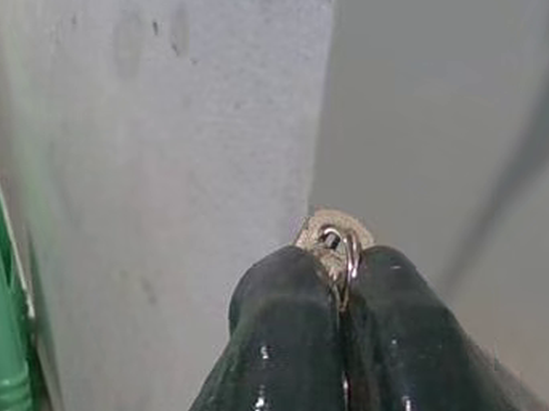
**Question:** does the key at pixel 333,244 sit further than 6.6 centimeters away from the lens
**Answer:** yes

**Question:** Could you estimate how far the spot at 193,281 is from the camera (cm)?
**Answer:** 37.8 centimeters

**Question:** Quick one: depth of the spot at 203,137 (cm)?
**Answer:** 32.5 centimeters

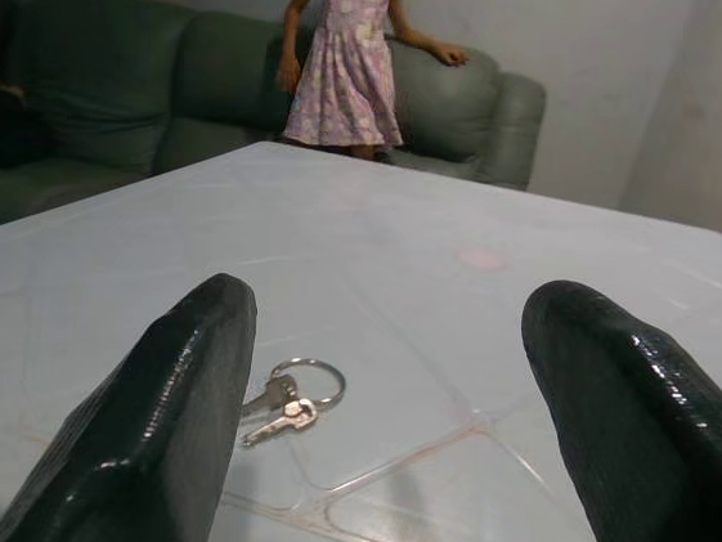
**Question:** does the spot at 382,327 sit further than 30 centimeters away from the lens
**Answer:** yes

**Question:** Could you estimate how far the spot at 309,370 is from the camera (cm)?
**Answer:** 31.6 centimeters

**Question:** Quick one: depth of the keys at pixel 290,408 (cm)?
**Answer:** 27.8 centimeters

